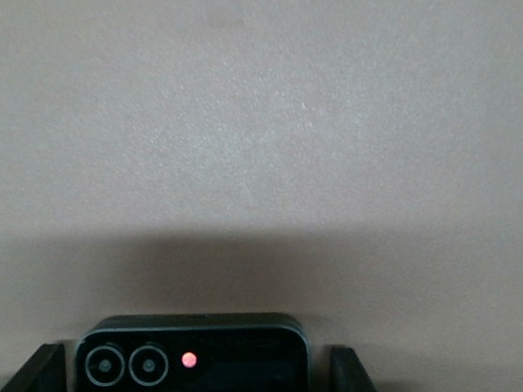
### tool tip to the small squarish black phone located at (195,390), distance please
About 3 cm.

